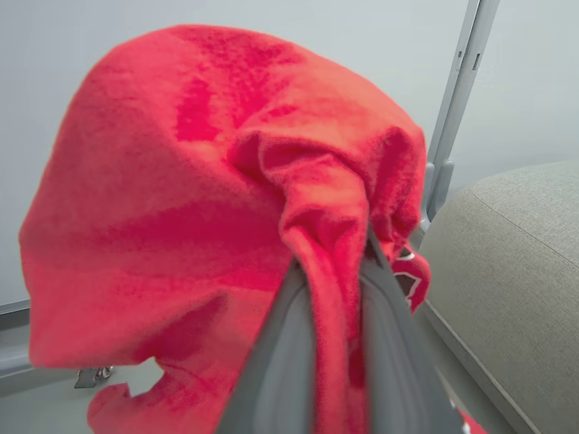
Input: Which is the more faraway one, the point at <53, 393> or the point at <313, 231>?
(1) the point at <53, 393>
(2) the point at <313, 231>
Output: 1
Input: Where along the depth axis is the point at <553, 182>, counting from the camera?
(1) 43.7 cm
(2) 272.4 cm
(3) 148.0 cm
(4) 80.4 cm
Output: 1
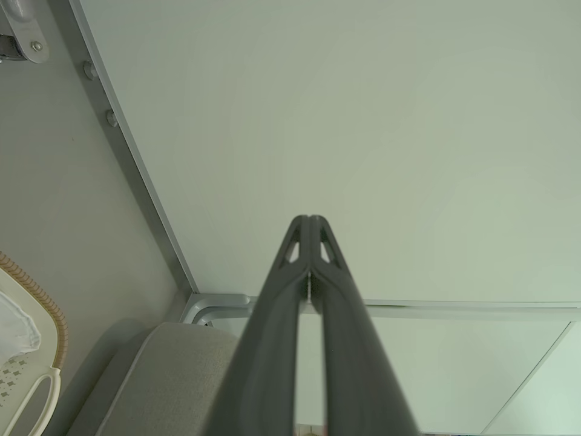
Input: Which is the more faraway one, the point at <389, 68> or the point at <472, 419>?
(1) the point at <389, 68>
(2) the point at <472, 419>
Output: 2
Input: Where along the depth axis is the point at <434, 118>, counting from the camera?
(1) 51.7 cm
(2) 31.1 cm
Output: 1
